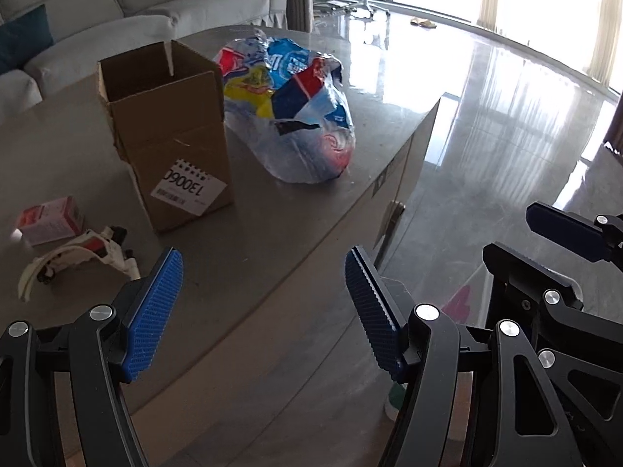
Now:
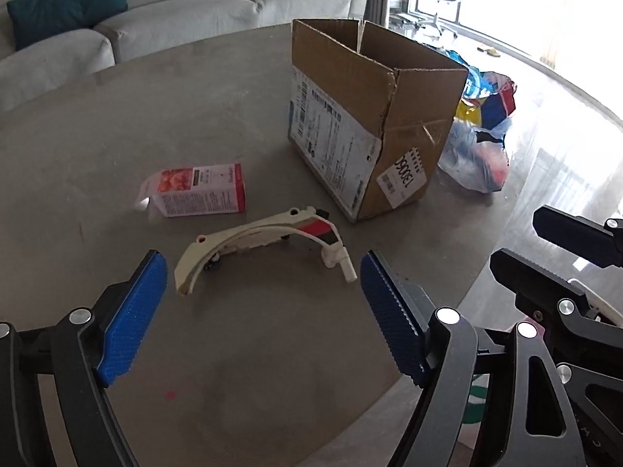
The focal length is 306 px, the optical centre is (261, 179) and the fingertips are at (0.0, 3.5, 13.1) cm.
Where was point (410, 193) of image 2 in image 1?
[211, 199]
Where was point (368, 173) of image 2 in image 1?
[139, 191]
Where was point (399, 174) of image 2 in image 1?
[178, 186]
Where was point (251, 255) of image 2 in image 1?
[77, 270]
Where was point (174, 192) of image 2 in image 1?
[27, 226]
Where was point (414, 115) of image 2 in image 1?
[155, 134]
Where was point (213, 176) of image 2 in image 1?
[51, 209]
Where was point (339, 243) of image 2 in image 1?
[112, 256]
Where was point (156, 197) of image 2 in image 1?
[21, 231]
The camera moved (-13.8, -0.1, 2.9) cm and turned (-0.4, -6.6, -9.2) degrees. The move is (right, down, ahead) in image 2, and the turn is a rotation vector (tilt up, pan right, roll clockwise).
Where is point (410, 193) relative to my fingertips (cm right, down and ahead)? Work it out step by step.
Same point in image 1: (211, 199)
Lens distortion: too large to triangulate
Estimated depth ≈ 22.8 cm
Right of the camera ≈ 12.1 cm
Down from the camera ≈ 1.1 cm
From the fingertips = (right, down, depth) - fingertips = (12.1, 1.1, 22.8) - (0.0, 3.5, 13.1) = (12.1, -2.4, 9.7) cm
Is that point where the fingertips would close? no
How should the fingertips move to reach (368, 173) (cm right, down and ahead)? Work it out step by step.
Same point in image 1: (139, 191)
Lens distortion: small
Corrected for the turn = (139, 191) rotated by (0.4, 6.6, 9.2) degrees = (178, 172)
Disparity in x = 178 - 368 = -190 px
Pixels from centre = 178 - 261 = -83 px
Depth = (focal length · move right - pixels from centre · move ahead) / disparity = (306 · (-13.8) - (-83) · 2.9) / (-190) = (-4222.8 - (-240.7)) / (-190) = -3982.1 / (-190) = 21.0 cm
Right of the camera ≈ 7.6 cm
Down from the camera ≈ -0.5 cm
From the fingertips = (right, down, depth) - fingertips = (7.6, -0.5, 21.0) - (0.0, 3.5, 13.1) = (7.6, -4.0, 7.9) cm
Is that point where the fingertips would close? no
